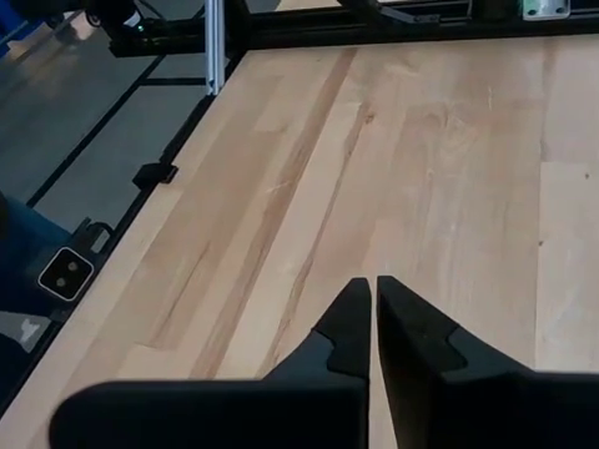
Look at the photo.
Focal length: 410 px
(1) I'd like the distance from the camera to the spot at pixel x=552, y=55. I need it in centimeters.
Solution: 44.5 cm
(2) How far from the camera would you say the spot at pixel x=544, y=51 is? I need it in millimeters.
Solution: 452 mm
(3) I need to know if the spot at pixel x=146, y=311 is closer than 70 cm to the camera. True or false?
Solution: True
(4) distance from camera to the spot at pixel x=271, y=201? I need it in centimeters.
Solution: 43.2 cm
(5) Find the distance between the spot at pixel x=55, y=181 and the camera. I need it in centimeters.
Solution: 208.5 cm
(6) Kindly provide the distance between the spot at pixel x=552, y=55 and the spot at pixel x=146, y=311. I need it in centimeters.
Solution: 52.2 cm
